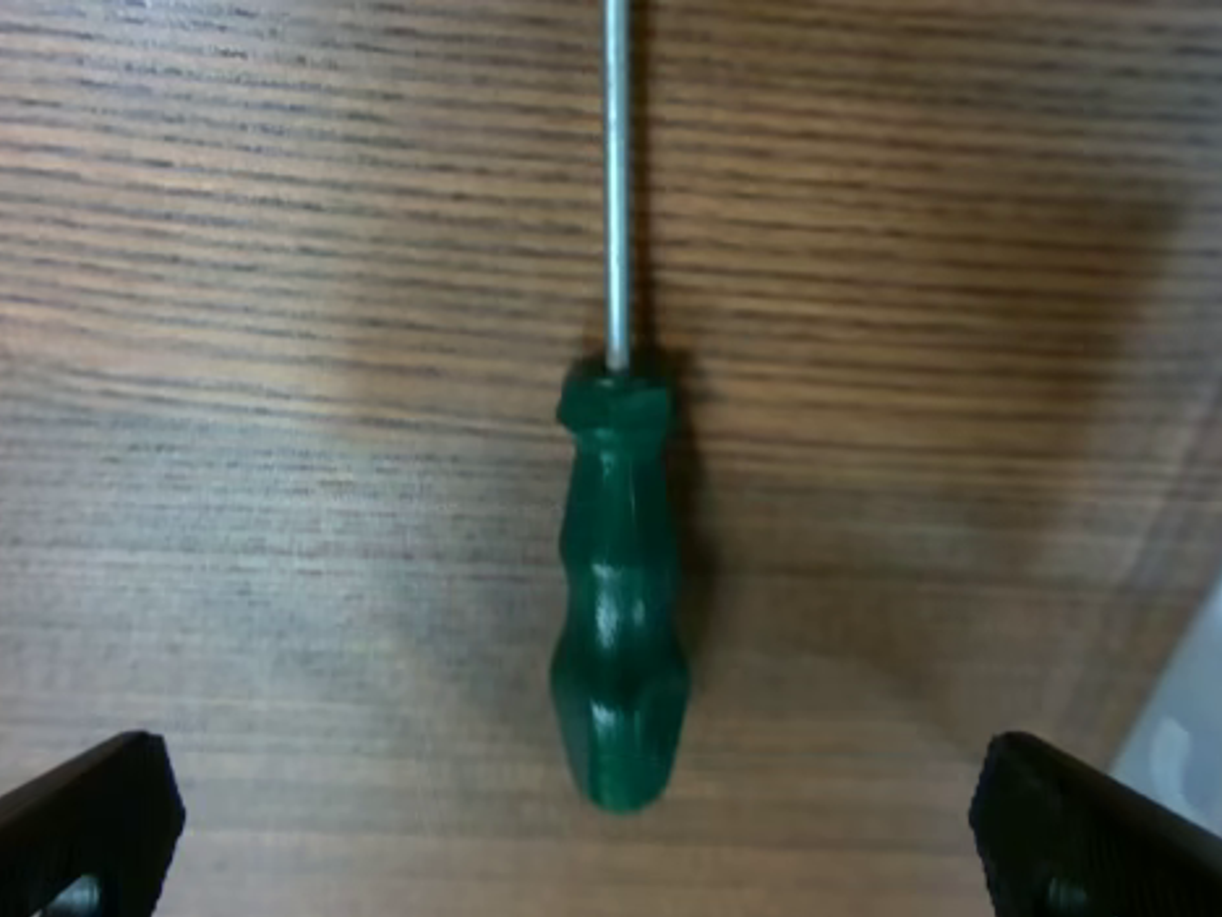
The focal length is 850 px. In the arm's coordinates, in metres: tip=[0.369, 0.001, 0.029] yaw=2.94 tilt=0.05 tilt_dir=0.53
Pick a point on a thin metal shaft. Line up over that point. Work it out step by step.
Thin metal shaft: pixel (620, 244)
Where the gripper would land: (587, 631)
Offset right in the image ≈ 0.003 m
Offset up in the image ≈ 0.051 m
Image right, in the arm's axes = (cos(yaw), sin(yaw)) = (cos(2.94), sin(2.94)) = (-0.980, 0.200)
Image up, in the arm's axes = (-sin(yaw), cos(yaw)) = (-0.200, -0.980)
Move = offset right × image right + offset up × image up = 0.003 × (-0.980, 0.200) + 0.051 × (-0.200, -0.980) = (-0.013, -0.049) m
New position = tip + move = (0.369, 0.001) + (-0.013, -0.049) = (0.356, -0.048) m
Length of the move = √((-0.013)² + (-0.049)²) = 0.051 m
Lined up already (within 0.02 m)? 0.051 ≥ 0.02, so no
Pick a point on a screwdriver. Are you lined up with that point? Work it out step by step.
Screwdriver: pixel (620, 680)
Where the gripper would land: (587, 631)
Offset right in the image ≈ 0.005 m
Offset up in the image ≈ -0.007 m
Image right, in the arm's axes = (cos(yaw), sin(yaw)) = (cos(2.94), sin(2.94)) = (-0.980, 0.200)
Image up, in the arm's axes = (-sin(yaw), cos(yaw)) = (-0.200, -0.980)
Move = offset right × image right + offset up × image up = 0.005 × (-0.980, 0.200) + (-0.007) × (-0.200, -0.980) = (-0.003, 0.008) m
New position = tip + move = (0.369, 0.001) + (-0.003, 0.008) = (0.366, 0.009) m
Length of the move = √((-0.003)² + 0.008²) = 0.009 m
Lined up (within 0.02 m)? 0.009 < 0.02, so yes
